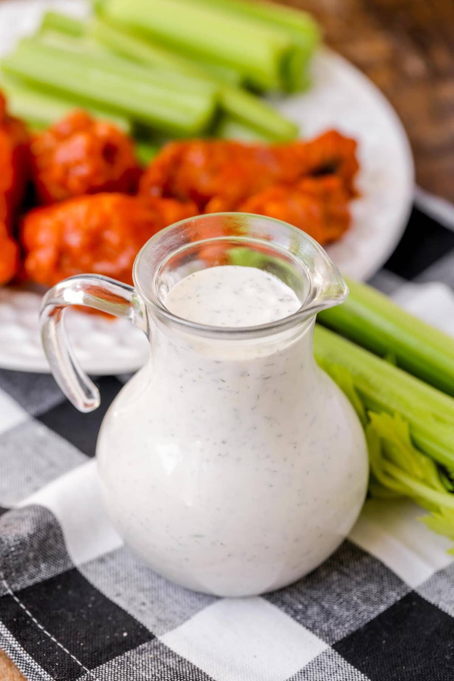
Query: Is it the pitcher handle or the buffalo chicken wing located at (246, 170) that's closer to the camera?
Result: The pitcher handle.
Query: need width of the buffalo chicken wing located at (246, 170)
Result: 1.1 in.
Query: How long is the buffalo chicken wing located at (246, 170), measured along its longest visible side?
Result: 3.7 in.
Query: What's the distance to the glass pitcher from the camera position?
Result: 13.0 in.
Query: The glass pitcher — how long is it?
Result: 4.1 in.
